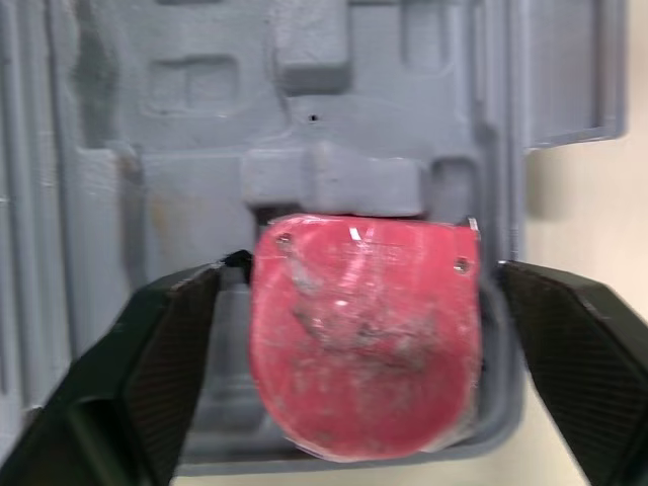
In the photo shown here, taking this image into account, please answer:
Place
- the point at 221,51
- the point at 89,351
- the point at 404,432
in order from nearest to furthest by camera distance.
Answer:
the point at 89,351 < the point at 404,432 < the point at 221,51

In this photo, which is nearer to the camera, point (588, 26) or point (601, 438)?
point (601, 438)

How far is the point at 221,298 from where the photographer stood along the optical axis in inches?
4.24

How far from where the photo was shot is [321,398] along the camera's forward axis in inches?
3.41

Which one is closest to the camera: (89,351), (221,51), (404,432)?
(89,351)

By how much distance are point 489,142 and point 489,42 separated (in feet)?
0.085

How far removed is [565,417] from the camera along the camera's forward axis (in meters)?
0.074

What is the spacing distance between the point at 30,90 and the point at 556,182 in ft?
0.486

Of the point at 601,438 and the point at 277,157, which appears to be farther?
the point at 277,157

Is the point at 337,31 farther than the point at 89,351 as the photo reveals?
Yes

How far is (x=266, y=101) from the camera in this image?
108 millimetres

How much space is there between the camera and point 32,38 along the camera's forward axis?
3.82 inches

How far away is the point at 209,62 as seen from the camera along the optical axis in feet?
0.356

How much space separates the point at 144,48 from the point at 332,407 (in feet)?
0.345

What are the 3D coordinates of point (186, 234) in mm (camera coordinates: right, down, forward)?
(-38, -2, 107)

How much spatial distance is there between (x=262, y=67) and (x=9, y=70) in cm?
6.1

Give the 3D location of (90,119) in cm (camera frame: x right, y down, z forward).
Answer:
(-6.3, -3.2, 10.4)

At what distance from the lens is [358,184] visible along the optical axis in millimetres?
104

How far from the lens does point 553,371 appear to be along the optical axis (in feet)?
0.253

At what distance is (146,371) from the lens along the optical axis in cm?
6.0

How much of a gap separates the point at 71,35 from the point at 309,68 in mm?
63

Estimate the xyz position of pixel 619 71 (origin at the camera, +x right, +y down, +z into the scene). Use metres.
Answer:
(0.067, -0.039, 0.090)

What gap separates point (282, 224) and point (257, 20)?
0.057 m
